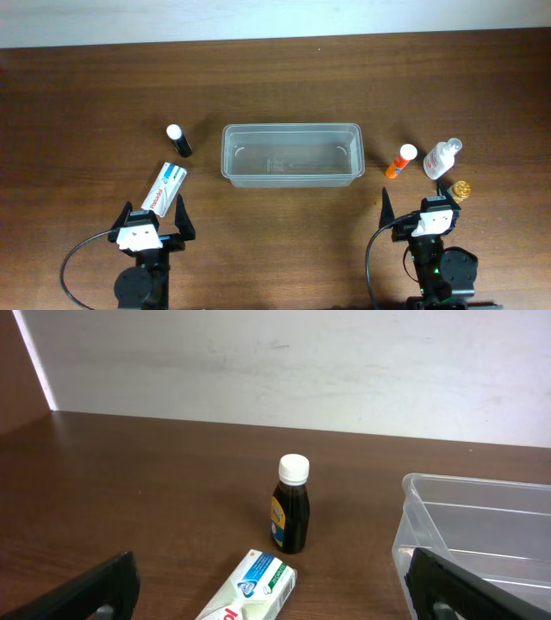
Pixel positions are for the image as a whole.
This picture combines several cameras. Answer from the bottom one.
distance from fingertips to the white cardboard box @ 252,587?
169 mm
